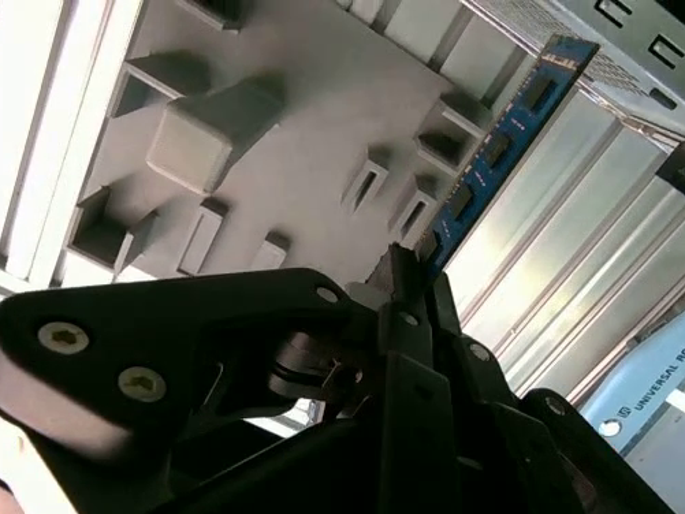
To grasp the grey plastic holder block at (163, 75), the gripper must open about 3 centimeters.
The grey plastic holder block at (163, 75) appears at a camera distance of 30 centimeters.
